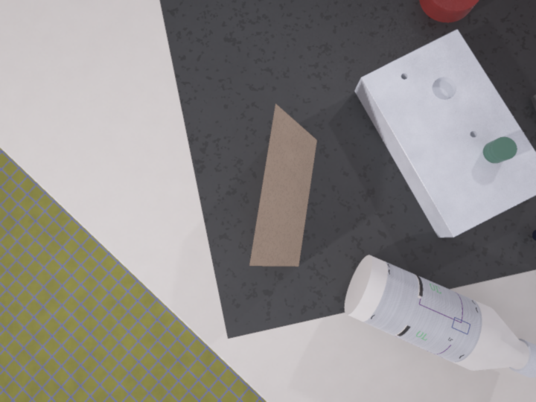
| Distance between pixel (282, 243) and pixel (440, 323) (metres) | 0.15 |
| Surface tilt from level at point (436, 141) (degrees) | 0 |
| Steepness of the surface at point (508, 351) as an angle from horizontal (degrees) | 27 |
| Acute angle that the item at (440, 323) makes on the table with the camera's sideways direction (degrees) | 24 |
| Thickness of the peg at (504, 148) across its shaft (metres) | 0.02 |
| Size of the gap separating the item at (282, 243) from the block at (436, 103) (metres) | 0.06 |
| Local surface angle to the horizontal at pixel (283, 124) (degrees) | 62 |
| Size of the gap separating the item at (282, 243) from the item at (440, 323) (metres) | 0.06 |
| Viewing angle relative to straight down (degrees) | 7 |
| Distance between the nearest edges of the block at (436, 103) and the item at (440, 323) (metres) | 0.05 |
